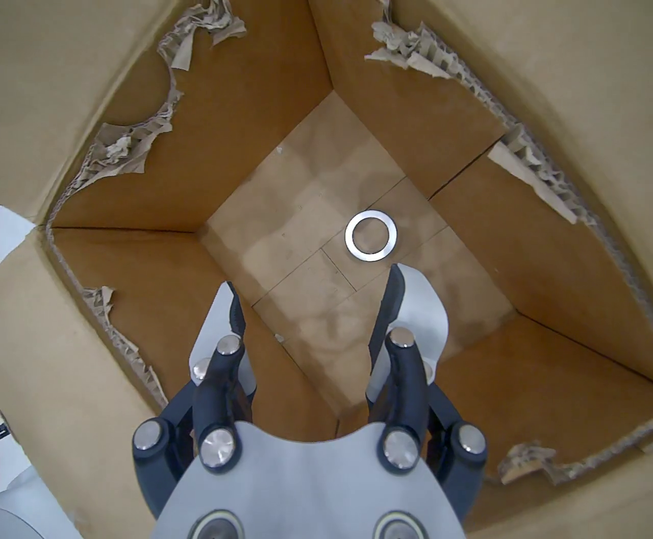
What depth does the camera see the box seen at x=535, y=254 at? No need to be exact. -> It's about 14 cm away.
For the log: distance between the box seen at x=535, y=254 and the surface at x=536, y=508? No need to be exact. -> 13 cm
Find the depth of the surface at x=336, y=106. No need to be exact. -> 25 cm, roughly.
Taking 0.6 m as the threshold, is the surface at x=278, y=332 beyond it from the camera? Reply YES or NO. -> NO
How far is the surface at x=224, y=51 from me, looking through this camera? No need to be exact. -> About 15 cm from the camera.
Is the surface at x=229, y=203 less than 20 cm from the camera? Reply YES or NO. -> NO
